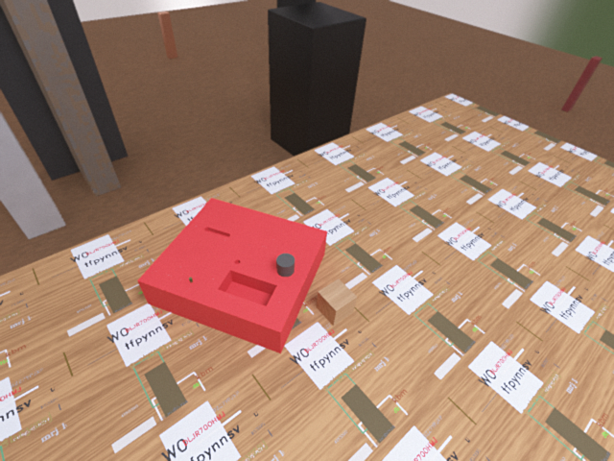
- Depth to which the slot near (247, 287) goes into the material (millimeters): 26
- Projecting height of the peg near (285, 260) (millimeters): 21
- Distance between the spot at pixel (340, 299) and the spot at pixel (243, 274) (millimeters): 137
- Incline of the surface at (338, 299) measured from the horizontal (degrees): 0
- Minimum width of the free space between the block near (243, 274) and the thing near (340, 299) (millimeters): 20
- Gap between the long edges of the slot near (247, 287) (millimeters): 35
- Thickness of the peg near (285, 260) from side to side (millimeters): 25
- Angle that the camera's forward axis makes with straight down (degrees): 45
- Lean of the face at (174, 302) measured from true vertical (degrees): 0
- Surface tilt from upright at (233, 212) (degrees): 90
